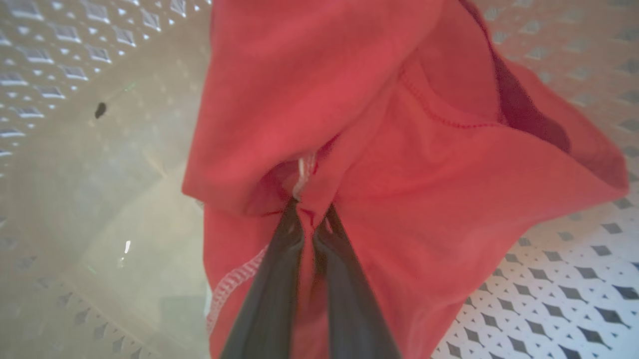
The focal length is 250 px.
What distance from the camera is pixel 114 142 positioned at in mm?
122

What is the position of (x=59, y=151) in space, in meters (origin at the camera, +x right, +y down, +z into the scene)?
(-0.124, -0.010, 0.113)

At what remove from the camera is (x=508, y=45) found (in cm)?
19.0

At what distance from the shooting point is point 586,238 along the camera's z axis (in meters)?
0.118

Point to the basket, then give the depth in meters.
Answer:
[75,175], 0.118 meters

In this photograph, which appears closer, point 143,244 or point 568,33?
point 143,244

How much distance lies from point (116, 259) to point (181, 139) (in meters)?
0.077

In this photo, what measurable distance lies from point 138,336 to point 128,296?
2.9cm

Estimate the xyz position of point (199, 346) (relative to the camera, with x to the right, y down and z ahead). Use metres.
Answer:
(-0.079, 0.118, 0.161)

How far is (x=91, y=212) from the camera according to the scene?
124mm

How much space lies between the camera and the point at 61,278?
0.123 meters

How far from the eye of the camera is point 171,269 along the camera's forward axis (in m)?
0.144

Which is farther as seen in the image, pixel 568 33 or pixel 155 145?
pixel 568 33

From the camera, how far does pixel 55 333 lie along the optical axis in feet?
0.383

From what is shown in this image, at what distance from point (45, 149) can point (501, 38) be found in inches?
11.87

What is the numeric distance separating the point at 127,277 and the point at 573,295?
238 millimetres

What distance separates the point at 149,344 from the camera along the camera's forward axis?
14.8cm
